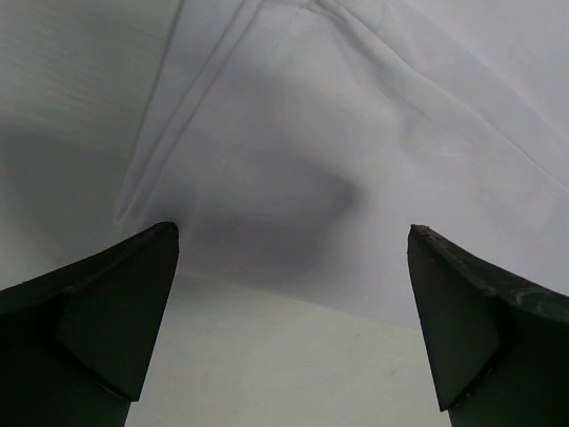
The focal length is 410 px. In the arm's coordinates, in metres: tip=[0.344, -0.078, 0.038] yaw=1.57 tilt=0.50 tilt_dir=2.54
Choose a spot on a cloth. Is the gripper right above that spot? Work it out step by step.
Cloth: at (366, 83)
Where the gripper would land: (274, 198)
Offset right in the picture ≈ 0.037 m
Offset up in the picture ≈ 0.046 m
Picture right, in the arm's axes = (cos(yaw), sin(yaw)) = (cos(1.57), sin(1.57)) = (0.001, 1.000)
Picture up, in the arm's axes = (-sin(yaw), cos(yaw)) = (-1.000, 0.001)
Move = offset right · picture right + offset up · picture up = 0.037 · (0.001, 1.000) + 0.046 · (-1.000, 0.001) = (-0.046, 0.037) m
Target = tip + move = (0.344, -0.078) + (-0.046, 0.037) = (0.298, -0.041) m
Length of the move = √((-0.046)² + 0.037²) = 0.059 m
Lined up (within 0.02 m)? 0.059 ≥ 0.02, so no
